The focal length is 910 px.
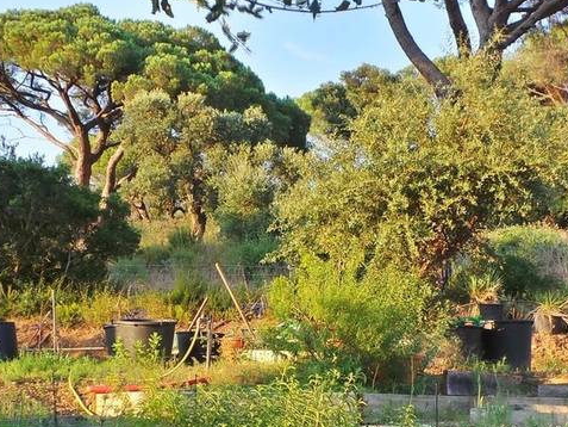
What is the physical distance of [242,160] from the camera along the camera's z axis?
19682 millimetres

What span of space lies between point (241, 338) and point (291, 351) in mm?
2145

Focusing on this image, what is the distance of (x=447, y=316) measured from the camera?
7.88 metres

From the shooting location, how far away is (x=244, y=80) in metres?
25.9

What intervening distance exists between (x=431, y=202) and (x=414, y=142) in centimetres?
69

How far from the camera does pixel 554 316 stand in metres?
10.3

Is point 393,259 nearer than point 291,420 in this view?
No

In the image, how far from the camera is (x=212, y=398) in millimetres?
3021

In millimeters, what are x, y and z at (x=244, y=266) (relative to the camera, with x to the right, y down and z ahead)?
(-578, 793, 13393)

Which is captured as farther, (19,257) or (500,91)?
(19,257)

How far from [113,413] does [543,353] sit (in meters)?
5.72

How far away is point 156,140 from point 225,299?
1105 cm

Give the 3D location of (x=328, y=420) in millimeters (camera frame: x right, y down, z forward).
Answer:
(143, 669, 2888)

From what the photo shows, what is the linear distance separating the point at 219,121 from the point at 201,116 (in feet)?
1.54

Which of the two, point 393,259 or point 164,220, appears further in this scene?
point 164,220

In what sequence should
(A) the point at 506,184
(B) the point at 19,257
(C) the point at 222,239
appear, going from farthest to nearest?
(C) the point at 222,239 > (B) the point at 19,257 > (A) the point at 506,184

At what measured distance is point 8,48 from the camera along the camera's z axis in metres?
24.0

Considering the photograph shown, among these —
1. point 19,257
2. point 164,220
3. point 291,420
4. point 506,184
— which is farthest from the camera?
point 164,220

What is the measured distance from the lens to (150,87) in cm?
2402

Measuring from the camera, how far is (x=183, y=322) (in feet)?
35.4

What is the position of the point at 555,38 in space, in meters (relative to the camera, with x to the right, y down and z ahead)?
(8.19, -5.24, 27.43)

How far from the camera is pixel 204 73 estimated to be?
25.1 m

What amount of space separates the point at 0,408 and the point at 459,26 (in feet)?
40.8
